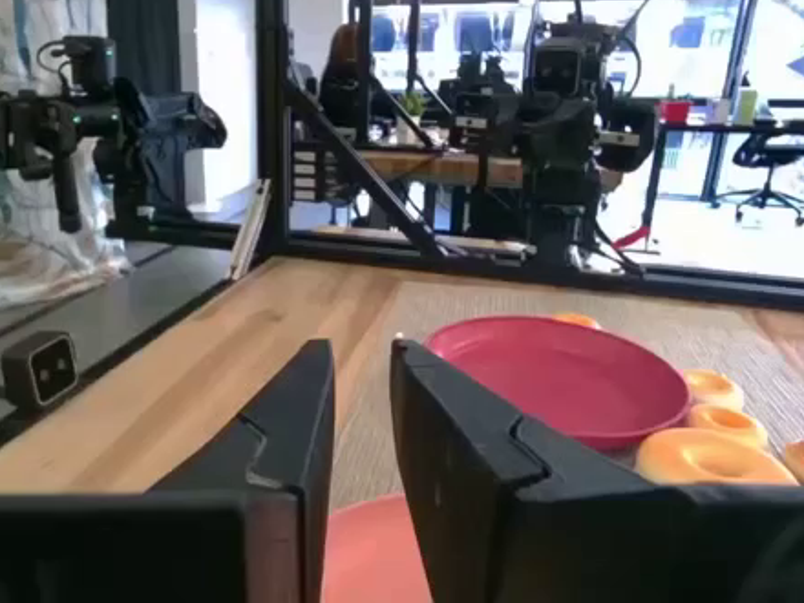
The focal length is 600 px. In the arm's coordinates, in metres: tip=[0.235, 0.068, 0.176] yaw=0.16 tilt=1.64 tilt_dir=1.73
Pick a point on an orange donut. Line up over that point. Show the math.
Orange donut: pixel (717, 391)
Where the gripper would land: below the image
Error right in the image ≈ 0.286 m
Error up in the image ≈ 0.297 m
Image right, in the arm's axes = (cos(yaw), sin(yaw)) = (cos(0.16), sin(0.16)) = (0.987, 0.159)
Image up, in the arm's axes = (-sin(yaw), cos(yaw)) = (-0.159, 0.987)
Move = error right × image right + error up × image up = 0.286 × (0.987, 0.159) + 0.297 × (-0.159, 0.987) = (0.235, 0.339) m
Target = tip + move = (0.235, 0.068) + (0.235, 0.339) = (0.470, 0.407) m
Distance to move = √(0.235² + 0.339²) = 0.412 m
Lined up before the move (within 0.02 m)? 0.412 ≥ 0.02, so no
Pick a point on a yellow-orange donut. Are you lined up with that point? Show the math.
Yellow-orange donut: pixel (689, 455)
Where the gripper would land: below the image
Error right in the image ≈ 0.211 m
Error up in the image ≈ 0.208 m
Image right, in the arm's axes = (cos(yaw), sin(yaw)) = (cos(0.16), sin(0.16)) = (0.987, 0.159)
Image up, in the arm's axes = (-sin(yaw), cos(yaw)) = (-0.159, 0.987)
Move = error right × image right + error up × image up = 0.211 × (0.987, 0.159) + 0.208 × (-0.159, 0.987) = (0.175, 0.239) m
Target = tip + move = (0.235, 0.068) + (0.175, 0.239) = (0.410, 0.307) m
Distance to move = √(0.175² + 0.239²) = 0.296 m
Lined up (within 0.02 m)? 0.296 ≥ 0.02, so no
